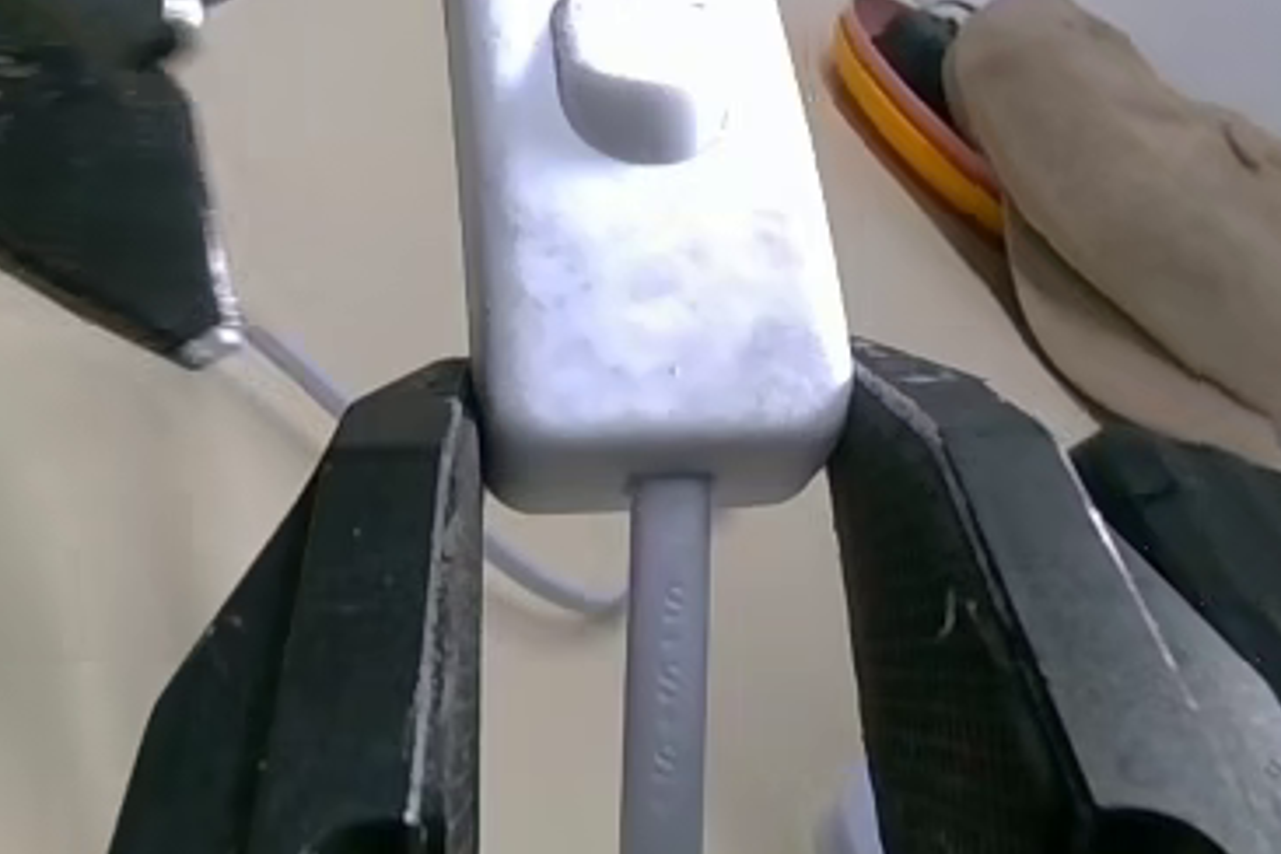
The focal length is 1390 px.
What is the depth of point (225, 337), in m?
0.140
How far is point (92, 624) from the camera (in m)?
0.217
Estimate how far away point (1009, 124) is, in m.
0.526
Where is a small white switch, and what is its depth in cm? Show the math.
Location: (635, 40)
Opposite edges: (558, 70), (719, 70)
Apparent span = 719 - 558 = 161 px
Physical span ≈ 1.2 cm
Depth = focal length · physical span / apparent span = 1390 · 1.2 / 161 = 10.4 cm
